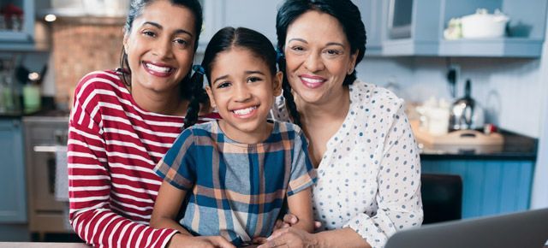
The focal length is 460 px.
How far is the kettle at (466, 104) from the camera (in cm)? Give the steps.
Edge pixels: (467, 78), (467, 129)
Actual size ≈ 29.1 cm
Size in pixels = 129 − 78 = 51 px
Depth = focal length × actual size / size in pixels = 460 × 29.1 / 51 = 262.5 cm
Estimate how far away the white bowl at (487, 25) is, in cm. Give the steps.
Edge pixels: (460, 19), (509, 19)
Actual size ≈ 24.7 cm
Size in pixels = 509 − 460 = 49 px
Depth = focal length × actual size / size in pixels = 460 × 24.7 / 49 = 231.9 cm
